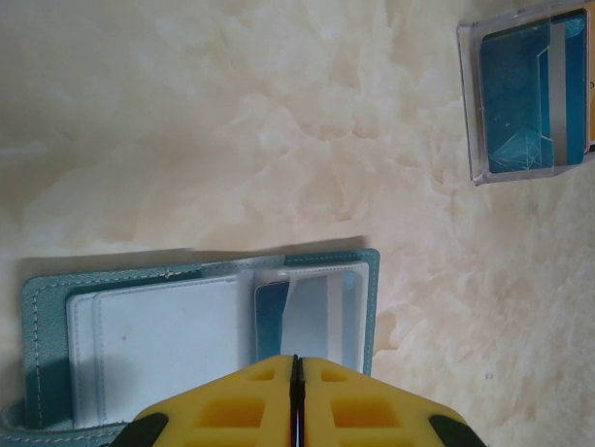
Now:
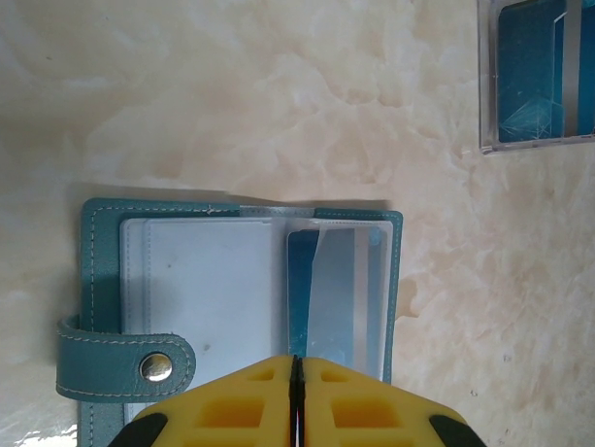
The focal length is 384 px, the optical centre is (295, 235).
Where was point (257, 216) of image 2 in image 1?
[221, 274]
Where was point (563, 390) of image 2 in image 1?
[545, 398]
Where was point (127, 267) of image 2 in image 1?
[76, 347]
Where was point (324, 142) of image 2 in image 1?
[295, 183]
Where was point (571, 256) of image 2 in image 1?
[554, 267]
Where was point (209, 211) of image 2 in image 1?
[167, 275]
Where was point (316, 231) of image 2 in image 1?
[286, 283]
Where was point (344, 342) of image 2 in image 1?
hidden
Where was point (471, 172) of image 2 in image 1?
[452, 196]
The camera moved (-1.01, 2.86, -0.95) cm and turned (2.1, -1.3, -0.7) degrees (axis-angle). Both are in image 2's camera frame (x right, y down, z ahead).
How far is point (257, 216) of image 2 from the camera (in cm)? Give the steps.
Match in image 1: (221, 274)
Lens distortion: small
Without the rotation = (221, 274) rotated by (-2.1, 1.3, 0.7) degrees = (229, 287)
Parallax in y = 287 - 216 = 71 px
Pixels from centre = 287 - 235 = 52 px
Depth = (focal length * move down - pixels from centre * move ahead) / parallax = (384 * 2.86 - 52 * (-0.95)) / 71 = (1098.24 - (-49.4)) / 71 = 1147.64 / 71 = 16.2 cm
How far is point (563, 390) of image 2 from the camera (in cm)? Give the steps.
Match in image 1: (545, 398)
Lens distortion: small
Without the rotation = (545, 398) rotated by (-2.1, 1.3, 0.7) degrees = (560, 421)
Parallax in y = 421 - 390 = 31 px
Pixels from centre = 421 - 235 = 186 px
Depth = (focal length * move down - pixels from centre * move ahead) / parallax = (384 * 2.86 - 186 * (-0.95)) / 31 = (1098.24 - (-176.7)) / 31 = 1274.94 / 31 = 41.1 cm
